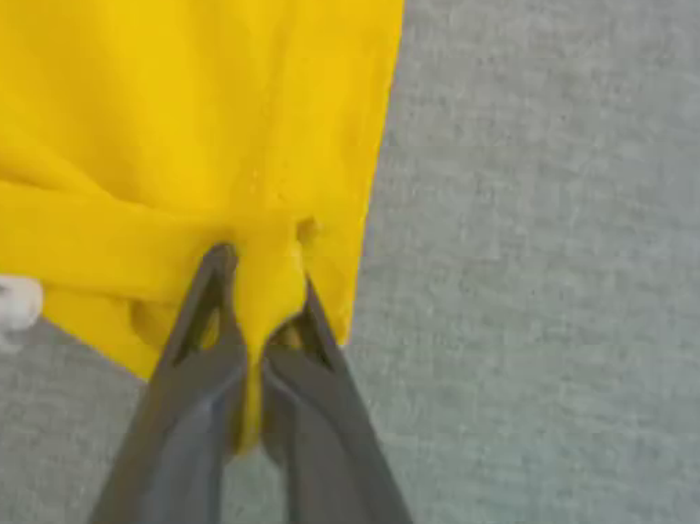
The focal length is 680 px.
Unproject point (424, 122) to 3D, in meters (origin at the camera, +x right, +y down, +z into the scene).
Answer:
(0.013, -0.024, 0.120)

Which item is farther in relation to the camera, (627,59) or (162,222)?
(627,59)

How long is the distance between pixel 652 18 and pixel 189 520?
0.385 ft

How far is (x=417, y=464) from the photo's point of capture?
0.111 metres

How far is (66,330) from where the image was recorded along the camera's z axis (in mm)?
105

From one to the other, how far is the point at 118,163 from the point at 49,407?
4.1 cm

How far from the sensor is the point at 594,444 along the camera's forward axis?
117 mm

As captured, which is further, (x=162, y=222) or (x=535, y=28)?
(x=535, y=28)

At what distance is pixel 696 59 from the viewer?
0.130m

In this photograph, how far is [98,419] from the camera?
106mm

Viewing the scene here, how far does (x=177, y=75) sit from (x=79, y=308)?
42 millimetres

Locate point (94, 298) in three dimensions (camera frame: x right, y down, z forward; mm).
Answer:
(-40, 6, 103)

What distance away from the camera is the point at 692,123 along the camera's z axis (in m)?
0.127

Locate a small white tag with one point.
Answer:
[4,306]

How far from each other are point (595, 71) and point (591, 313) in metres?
0.043

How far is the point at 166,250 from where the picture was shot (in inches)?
3.96

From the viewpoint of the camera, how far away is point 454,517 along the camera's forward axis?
11.1cm
